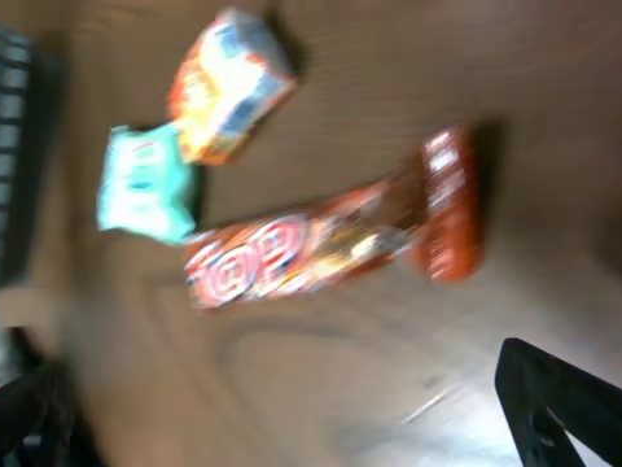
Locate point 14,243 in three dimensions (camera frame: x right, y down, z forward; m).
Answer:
(-0.388, 0.013, 0.515)

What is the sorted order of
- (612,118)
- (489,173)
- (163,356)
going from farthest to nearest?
(163,356), (489,173), (612,118)

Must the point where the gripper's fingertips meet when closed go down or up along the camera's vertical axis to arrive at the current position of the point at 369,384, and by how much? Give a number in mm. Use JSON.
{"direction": "down", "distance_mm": 27}

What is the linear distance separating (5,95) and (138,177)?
32.2cm

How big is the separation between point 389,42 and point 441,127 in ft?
0.15

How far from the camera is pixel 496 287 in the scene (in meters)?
0.14

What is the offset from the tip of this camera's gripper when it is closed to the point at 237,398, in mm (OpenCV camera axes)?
(-32, 57, 135)

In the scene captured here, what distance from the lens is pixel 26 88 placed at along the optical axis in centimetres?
47.3

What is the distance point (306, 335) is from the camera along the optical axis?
0.20m

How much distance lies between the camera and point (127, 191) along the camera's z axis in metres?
0.29

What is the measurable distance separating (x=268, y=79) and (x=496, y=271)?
133 mm

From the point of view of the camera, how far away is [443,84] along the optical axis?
161mm

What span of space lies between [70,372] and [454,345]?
409mm

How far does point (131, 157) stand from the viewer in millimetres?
286

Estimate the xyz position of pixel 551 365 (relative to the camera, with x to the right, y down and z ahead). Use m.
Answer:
(0.046, 0.025, 0.084)

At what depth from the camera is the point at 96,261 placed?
38.4cm

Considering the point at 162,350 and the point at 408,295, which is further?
the point at 162,350

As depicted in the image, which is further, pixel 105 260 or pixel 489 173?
pixel 105 260

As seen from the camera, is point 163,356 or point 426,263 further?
point 163,356

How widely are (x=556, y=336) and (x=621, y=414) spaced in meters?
0.07

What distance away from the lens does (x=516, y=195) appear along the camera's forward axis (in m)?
0.14

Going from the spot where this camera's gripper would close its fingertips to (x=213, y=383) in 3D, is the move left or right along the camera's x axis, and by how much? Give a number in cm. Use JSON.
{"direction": "left", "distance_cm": 5.0}

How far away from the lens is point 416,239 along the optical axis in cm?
15.1

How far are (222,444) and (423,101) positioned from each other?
0.682 ft

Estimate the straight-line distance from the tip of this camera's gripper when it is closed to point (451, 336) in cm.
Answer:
8.3

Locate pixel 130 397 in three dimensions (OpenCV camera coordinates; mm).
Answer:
(-142, 129, 318)

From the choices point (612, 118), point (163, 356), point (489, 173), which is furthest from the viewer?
point (163, 356)
